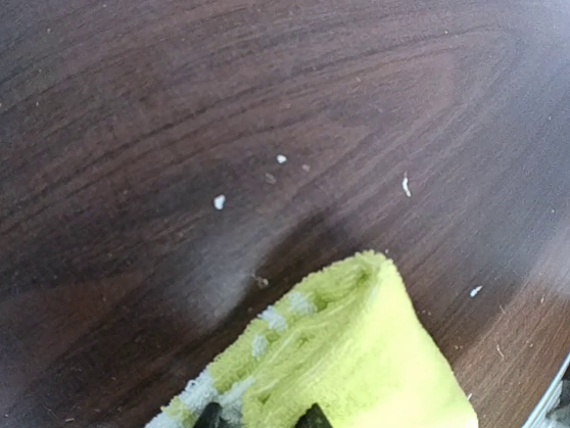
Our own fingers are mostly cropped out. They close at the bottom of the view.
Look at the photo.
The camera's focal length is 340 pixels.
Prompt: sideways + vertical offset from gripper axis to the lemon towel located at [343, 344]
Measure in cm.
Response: Adjust 1.9 centimetres right and 3.2 centimetres up.

